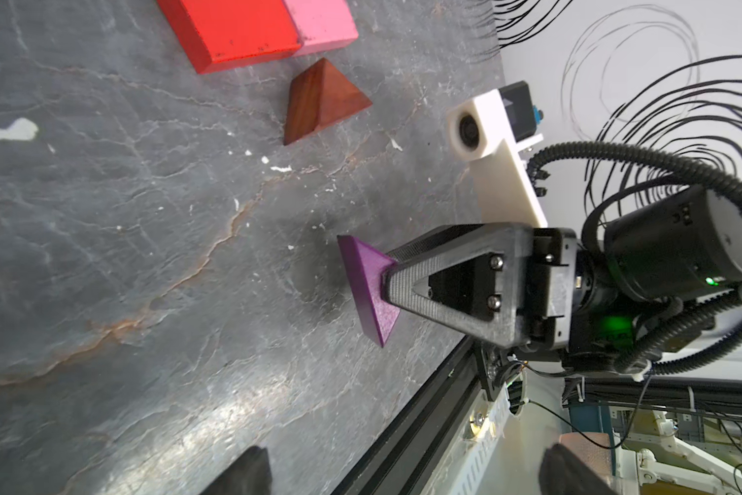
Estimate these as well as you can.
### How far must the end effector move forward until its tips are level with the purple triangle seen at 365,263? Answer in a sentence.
Moving straight along its axis, the tool tip reaches the level of the purple triangle seen at 365,263 after 3.3 in.

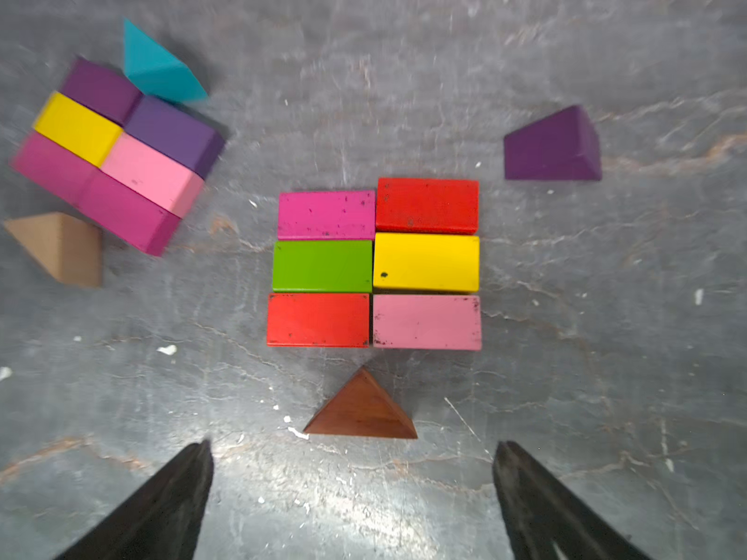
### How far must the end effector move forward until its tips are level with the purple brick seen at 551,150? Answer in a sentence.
Moving straight along its axis, the tool tip reaches the level of the purple brick seen at 551,150 after 5.1 in.

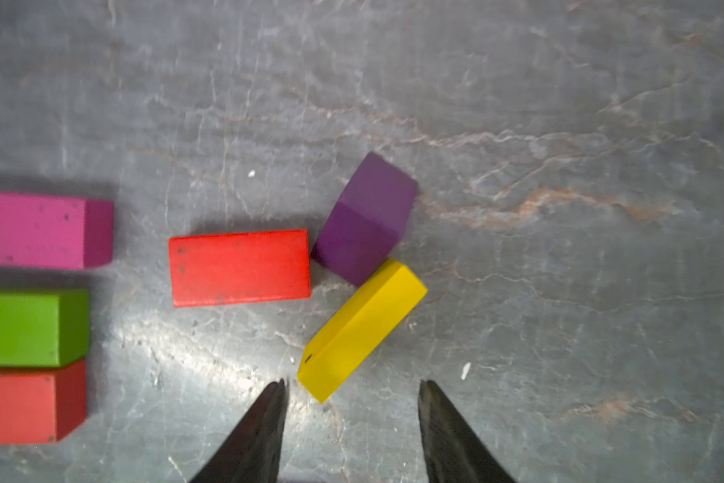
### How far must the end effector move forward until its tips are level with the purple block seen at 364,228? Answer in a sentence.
Moving straight along its axis, the tool tip reaches the level of the purple block seen at 364,228 after 1.5 in.

